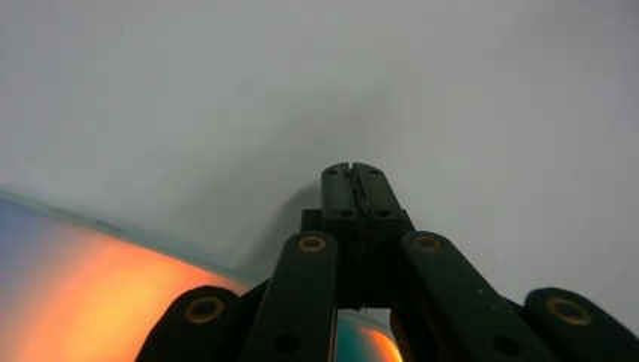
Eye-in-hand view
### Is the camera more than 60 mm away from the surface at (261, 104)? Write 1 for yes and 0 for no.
1

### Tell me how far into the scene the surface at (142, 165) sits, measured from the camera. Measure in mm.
The camera is 115 mm from the surface at (142, 165).

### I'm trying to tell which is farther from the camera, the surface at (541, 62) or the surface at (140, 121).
The more distant is the surface at (541, 62).

